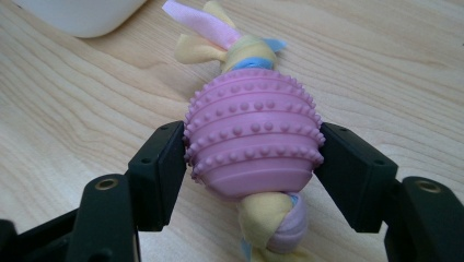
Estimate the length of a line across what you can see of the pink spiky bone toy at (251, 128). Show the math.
Physical size ≈ 5.2 cm
Endpoints: (184, 138), (320, 118)
Size in pixels = √((320 - 184)² + (138 - 118)²) = 137 px
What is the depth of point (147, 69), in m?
0.167
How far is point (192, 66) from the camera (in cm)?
16.6
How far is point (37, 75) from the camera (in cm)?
17.1
